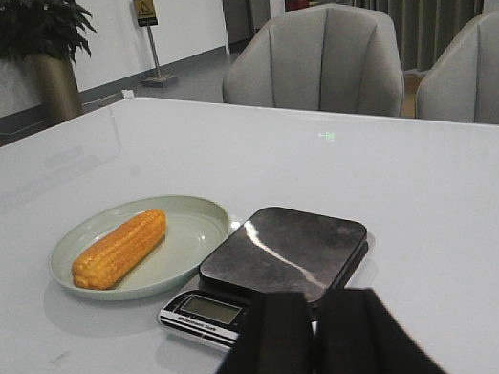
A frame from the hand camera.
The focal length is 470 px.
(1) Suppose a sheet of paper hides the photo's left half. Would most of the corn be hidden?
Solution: Yes
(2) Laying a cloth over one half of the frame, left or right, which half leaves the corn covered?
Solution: Left
